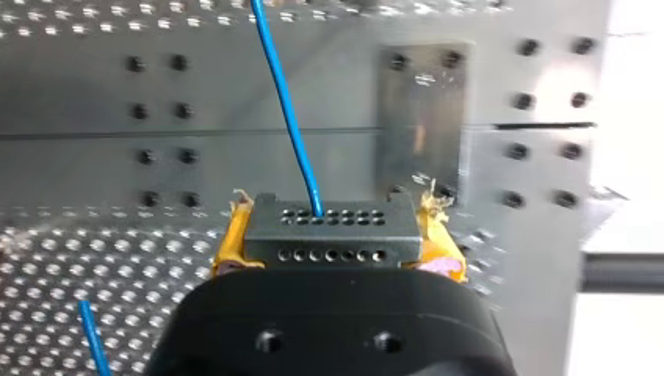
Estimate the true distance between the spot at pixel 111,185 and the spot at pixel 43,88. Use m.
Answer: 0.080 m
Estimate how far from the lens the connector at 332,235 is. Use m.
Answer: 0.112 m
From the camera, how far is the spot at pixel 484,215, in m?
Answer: 0.297 m
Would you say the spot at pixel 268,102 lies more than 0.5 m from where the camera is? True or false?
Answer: false
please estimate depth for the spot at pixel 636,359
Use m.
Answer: 0.340 m
